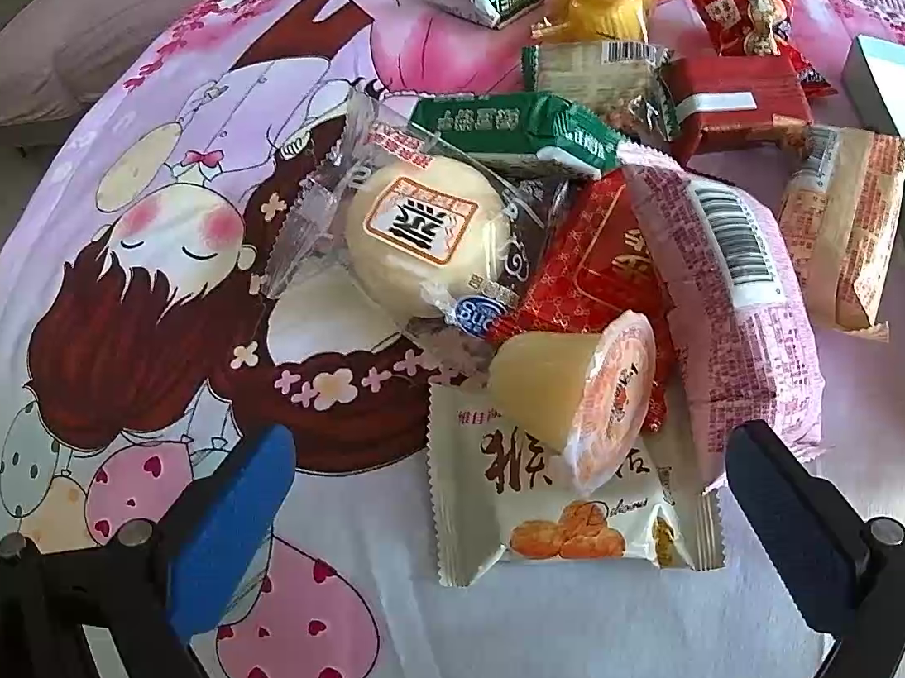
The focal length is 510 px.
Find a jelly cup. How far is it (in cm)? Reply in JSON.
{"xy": [581, 384], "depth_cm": 11.3}
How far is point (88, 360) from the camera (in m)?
0.181
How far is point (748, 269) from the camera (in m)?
0.127
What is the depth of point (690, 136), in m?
0.199
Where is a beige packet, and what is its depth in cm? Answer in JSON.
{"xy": [565, 504], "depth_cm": 13.3}
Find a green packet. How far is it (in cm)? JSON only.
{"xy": [511, 128], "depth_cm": 17.1}
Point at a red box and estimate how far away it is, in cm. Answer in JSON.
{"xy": [739, 103], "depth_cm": 19.7}
